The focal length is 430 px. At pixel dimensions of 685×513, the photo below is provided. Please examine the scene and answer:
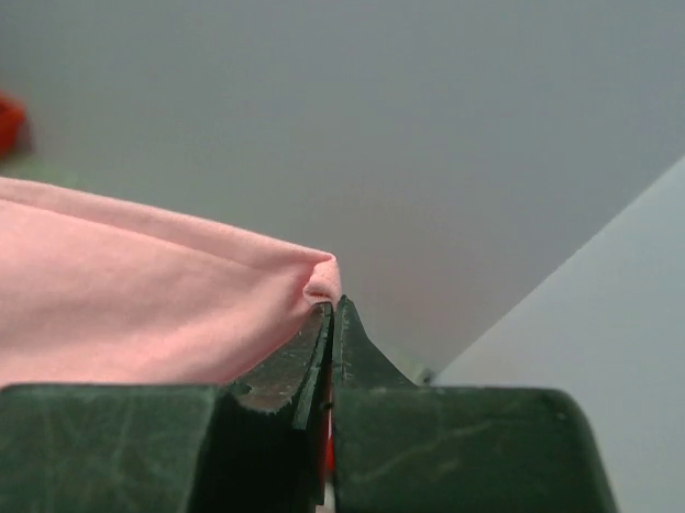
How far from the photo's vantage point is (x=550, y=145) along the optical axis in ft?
1.84

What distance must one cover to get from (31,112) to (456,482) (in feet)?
3.15

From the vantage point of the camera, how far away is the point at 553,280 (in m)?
0.66

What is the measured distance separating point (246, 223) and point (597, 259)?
0.56m

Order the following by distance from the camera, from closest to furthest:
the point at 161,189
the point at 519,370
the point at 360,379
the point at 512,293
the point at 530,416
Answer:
the point at 530,416
the point at 360,379
the point at 519,370
the point at 512,293
the point at 161,189

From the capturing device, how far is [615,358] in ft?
1.55

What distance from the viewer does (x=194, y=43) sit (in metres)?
0.61

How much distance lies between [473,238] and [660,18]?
13.68 inches

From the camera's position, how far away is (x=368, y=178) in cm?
66.2

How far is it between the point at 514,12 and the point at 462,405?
576mm

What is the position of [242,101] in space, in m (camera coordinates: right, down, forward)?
(-0.148, -0.230, 0.642)

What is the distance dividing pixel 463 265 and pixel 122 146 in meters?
0.62

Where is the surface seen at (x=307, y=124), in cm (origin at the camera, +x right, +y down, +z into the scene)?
(-5.2, -19.4, 63.7)

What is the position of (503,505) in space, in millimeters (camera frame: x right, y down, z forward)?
(11, 17, 28)

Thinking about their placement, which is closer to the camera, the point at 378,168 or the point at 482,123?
the point at 482,123

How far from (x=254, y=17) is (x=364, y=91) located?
0.566 feet

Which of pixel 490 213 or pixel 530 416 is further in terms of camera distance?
pixel 490 213

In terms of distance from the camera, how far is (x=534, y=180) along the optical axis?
1.953 ft

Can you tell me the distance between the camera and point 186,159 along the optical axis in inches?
28.82

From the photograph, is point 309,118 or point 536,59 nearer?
point 536,59

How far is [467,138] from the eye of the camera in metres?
0.58

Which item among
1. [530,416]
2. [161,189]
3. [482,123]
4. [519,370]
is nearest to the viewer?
[530,416]

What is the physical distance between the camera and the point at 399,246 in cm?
72.2
